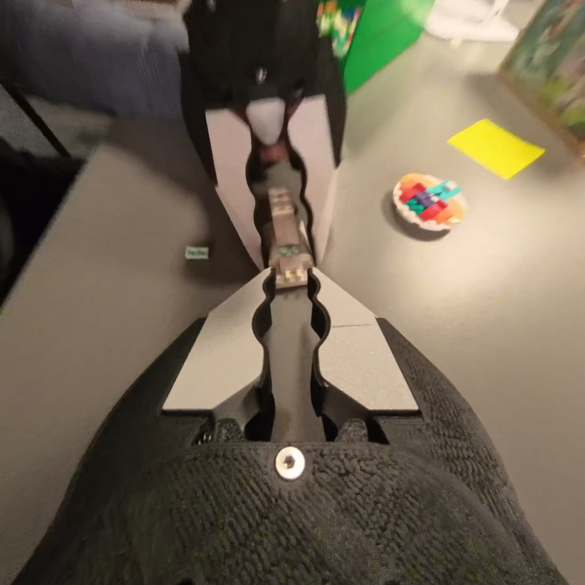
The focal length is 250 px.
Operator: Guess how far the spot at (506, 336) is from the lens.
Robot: Seen from the camera, the spot at (506, 336) lies at a depth of 17.5 cm.
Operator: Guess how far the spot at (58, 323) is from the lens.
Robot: Seen from the camera, the spot at (58, 323) lies at a depth of 15.4 cm.
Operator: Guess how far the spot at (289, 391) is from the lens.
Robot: Seen from the camera, the spot at (289, 391) lies at a depth of 14.7 cm.
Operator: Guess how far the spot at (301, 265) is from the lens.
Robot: Seen from the camera, the spot at (301, 265) lies at a depth of 16.7 cm.
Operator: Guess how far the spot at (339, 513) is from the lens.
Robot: Seen from the camera, the spot at (339, 513) lies at a depth of 4.3 cm.
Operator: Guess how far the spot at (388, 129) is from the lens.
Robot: Seen from the camera, the spot at (388, 129) lies at a depth of 28.0 cm.
